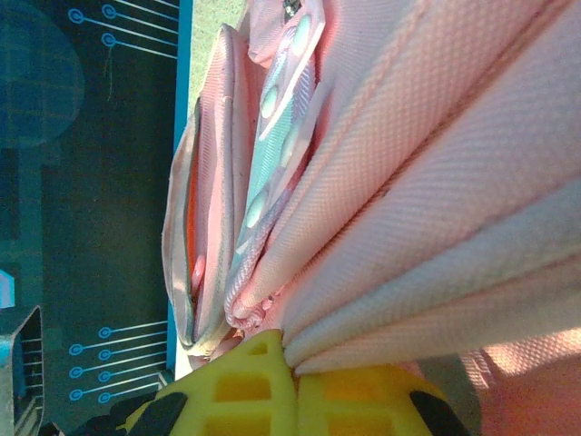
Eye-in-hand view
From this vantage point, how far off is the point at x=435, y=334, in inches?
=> Depth: 2.3 in.
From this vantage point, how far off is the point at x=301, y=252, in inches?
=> Depth: 3.2 in.
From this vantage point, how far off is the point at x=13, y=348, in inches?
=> Depth: 4.3 in.
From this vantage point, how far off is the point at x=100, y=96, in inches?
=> Depth: 19.4 in.
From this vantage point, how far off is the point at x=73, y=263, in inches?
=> Depth: 19.9 in.
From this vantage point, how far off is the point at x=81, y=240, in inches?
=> Depth: 20.0 in.
